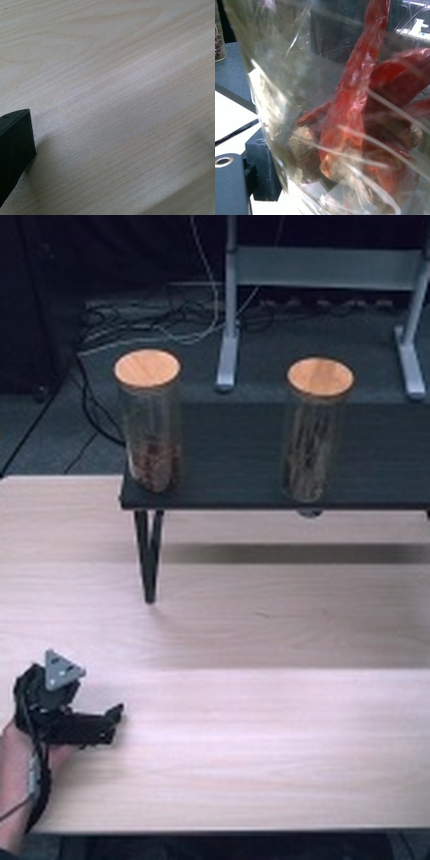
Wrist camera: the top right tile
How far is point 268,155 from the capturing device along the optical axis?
72 millimetres

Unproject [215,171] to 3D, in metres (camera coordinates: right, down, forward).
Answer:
(-0.032, 0.020, 0.063)

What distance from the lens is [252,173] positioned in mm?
70

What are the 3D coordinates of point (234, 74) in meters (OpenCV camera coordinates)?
(-0.132, -0.051, 0.310)

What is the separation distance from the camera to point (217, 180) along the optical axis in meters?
0.059

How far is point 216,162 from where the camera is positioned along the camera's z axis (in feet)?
0.222

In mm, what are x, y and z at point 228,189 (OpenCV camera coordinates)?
(-25, 22, 56)

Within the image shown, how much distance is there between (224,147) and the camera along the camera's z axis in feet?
1.554

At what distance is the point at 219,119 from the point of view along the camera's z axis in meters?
0.553

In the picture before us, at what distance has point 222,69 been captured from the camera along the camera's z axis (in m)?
0.318

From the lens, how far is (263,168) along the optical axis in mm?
72

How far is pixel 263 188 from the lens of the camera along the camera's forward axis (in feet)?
0.241
